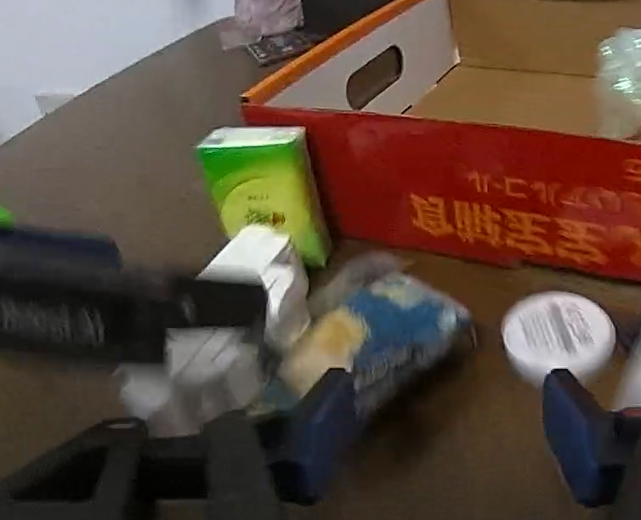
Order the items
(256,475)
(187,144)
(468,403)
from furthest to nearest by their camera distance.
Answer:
1. (187,144)
2. (468,403)
3. (256,475)

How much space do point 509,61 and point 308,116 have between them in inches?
8.78

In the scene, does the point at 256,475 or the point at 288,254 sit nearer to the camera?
the point at 256,475

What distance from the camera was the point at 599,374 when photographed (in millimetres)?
199

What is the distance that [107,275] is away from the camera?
142mm

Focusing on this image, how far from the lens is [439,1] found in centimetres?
41.3

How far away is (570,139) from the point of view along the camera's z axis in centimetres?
20.0

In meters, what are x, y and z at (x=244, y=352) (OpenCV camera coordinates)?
(-0.027, 0.031, 0.215)

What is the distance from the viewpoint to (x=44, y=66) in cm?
121.2

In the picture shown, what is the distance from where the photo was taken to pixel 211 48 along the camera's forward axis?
0.644 m

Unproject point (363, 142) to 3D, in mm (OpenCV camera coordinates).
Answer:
(17, -48, 254)

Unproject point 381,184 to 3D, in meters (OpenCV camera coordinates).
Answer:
(0.025, -0.032, 0.264)

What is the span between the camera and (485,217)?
244mm

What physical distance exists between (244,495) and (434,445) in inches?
5.32

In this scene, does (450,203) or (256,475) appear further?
(450,203)

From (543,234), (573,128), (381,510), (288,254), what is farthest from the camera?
(573,128)

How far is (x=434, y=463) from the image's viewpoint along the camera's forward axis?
0.192m

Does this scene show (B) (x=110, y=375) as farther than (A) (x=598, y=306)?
Yes

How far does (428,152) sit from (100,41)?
37.89 inches

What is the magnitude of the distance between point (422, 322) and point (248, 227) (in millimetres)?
96

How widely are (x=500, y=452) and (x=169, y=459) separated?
0.131 metres

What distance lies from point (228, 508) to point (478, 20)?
415mm

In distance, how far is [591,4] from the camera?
35.9 cm
